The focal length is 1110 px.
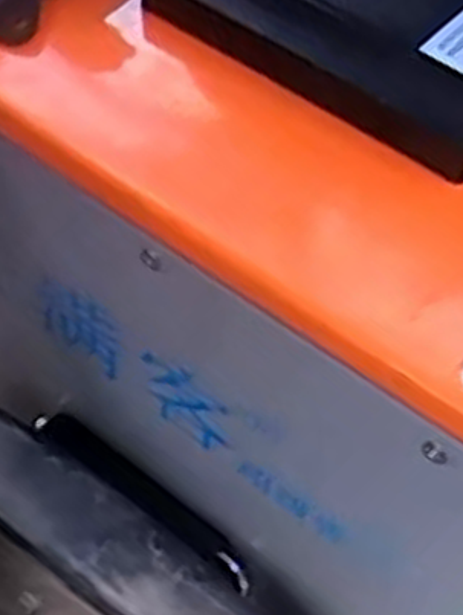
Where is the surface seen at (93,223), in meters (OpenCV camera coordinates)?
(-0.036, -0.022, 0.292)

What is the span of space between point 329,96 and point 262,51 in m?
0.02

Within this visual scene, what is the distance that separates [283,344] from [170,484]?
11.8 cm

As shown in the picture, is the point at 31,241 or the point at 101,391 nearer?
the point at 31,241

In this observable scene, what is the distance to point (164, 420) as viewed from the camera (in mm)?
341

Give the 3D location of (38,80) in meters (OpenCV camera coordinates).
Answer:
(-0.052, -0.061, 0.297)

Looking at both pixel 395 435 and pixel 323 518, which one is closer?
pixel 395 435

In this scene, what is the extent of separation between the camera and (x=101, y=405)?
36.8 cm

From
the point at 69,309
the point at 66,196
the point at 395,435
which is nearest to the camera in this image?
the point at 395,435

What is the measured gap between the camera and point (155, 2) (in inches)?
12.12

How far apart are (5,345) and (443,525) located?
179 millimetres

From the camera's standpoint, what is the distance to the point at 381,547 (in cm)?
30.5

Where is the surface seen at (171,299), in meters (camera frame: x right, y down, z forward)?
(-0.016, -0.002, 0.291)

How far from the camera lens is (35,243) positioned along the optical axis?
32.0 centimetres

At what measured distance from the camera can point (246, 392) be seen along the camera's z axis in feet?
0.98

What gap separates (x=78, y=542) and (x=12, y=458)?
35 mm

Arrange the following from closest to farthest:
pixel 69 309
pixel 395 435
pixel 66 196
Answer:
pixel 395 435 < pixel 66 196 < pixel 69 309

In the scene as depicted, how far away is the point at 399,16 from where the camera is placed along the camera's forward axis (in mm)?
291

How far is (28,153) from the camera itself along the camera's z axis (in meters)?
0.29

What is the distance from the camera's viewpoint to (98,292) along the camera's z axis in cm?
31.5

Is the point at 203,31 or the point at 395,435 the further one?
the point at 203,31

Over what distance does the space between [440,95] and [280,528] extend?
137 mm
